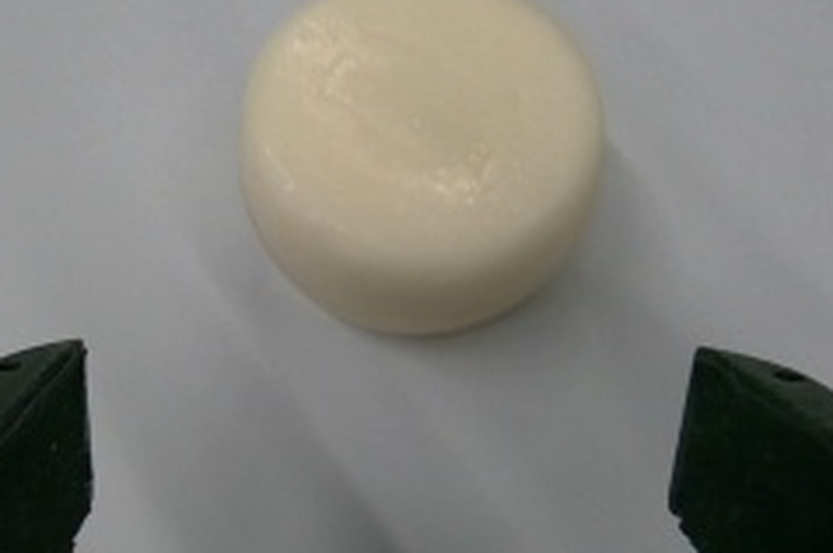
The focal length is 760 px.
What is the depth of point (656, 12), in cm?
17.0
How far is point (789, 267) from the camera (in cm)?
15.5
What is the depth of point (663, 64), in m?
0.168
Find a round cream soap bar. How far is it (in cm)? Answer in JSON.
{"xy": [421, 148], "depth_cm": 13.0}
